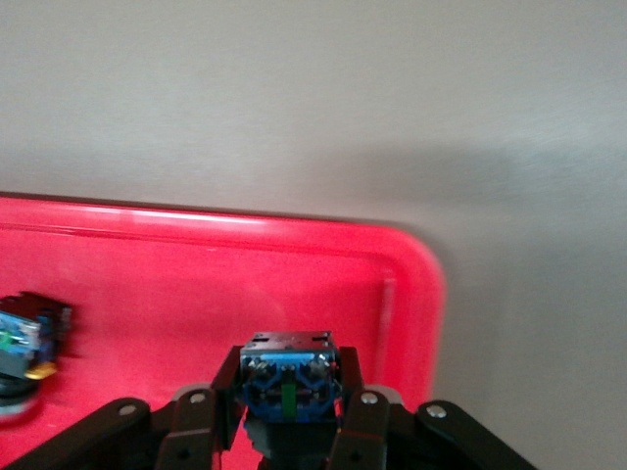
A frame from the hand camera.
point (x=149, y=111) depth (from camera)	217 millimeters.
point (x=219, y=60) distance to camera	210 millimeters.
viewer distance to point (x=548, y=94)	205 millimeters.
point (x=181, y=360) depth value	245 millimeters.
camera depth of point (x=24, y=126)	223 millimeters.
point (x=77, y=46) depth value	212 millimeters.
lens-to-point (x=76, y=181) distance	227 millimeters.
